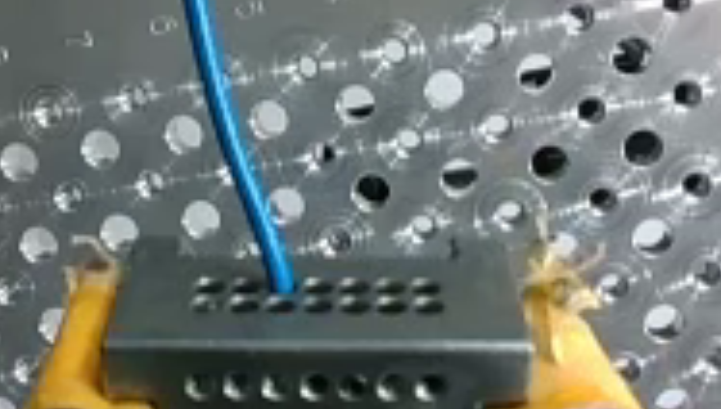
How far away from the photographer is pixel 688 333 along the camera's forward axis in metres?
0.263

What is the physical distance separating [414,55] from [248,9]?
3.8 centimetres

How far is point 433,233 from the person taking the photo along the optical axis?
0.868ft

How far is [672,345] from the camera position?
0.865ft

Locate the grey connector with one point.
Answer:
(310, 318)

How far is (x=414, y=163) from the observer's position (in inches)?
10.25

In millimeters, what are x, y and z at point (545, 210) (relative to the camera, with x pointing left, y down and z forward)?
(-41, 1, 260)

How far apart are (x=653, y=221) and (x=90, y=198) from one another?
0.423 feet

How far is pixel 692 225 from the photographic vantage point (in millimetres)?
258

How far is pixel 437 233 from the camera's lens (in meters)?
0.264

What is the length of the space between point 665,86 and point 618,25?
0.017m

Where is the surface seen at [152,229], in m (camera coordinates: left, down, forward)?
(0.049, 0.006, 0.269)

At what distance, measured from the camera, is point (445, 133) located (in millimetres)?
259

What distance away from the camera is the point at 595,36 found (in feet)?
0.826

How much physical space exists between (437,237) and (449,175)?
14 millimetres
